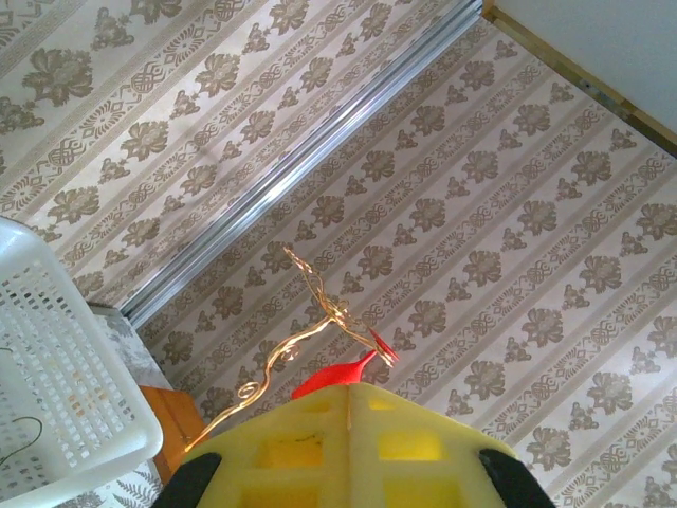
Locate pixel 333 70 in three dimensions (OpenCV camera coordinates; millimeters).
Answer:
(-15, -326, 727)

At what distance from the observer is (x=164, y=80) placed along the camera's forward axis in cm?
51.9

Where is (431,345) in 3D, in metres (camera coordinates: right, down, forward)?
(0.158, 0.161, 0.731)

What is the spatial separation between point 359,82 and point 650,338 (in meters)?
0.681

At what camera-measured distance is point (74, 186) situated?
0.544 metres

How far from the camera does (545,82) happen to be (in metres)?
0.790

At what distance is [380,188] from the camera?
2.655ft

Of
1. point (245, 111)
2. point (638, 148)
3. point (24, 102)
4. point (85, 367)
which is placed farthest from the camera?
point (638, 148)

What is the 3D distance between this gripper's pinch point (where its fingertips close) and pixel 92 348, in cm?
49.4

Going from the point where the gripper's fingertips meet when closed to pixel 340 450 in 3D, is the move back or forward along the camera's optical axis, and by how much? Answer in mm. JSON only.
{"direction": "back", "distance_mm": 29}

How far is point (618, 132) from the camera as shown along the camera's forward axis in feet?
2.442

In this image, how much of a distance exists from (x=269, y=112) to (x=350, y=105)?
0.656 ft

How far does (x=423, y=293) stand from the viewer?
2.470ft

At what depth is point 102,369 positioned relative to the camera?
47.3 centimetres

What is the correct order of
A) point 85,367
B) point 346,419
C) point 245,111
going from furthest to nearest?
point 245,111 → point 85,367 → point 346,419

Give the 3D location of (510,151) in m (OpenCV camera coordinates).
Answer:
(0.318, -0.194, 0.775)

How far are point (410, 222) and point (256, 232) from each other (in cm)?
31.0

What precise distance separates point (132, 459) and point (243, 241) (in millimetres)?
501

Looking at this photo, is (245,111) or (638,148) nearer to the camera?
(245,111)

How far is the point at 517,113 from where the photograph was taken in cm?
78.7

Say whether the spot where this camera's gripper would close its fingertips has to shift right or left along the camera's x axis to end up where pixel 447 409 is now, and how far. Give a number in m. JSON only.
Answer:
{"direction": "right", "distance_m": 0.180}

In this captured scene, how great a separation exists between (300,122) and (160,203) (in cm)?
29.3

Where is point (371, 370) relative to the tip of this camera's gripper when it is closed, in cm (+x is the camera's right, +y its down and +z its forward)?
(5.1, 17.4, 64.6)

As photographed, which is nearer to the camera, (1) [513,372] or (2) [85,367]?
(2) [85,367]

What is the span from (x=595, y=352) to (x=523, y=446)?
0.640ft

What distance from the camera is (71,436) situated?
449mm

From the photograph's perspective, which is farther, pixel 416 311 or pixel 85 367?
pixel 416 311
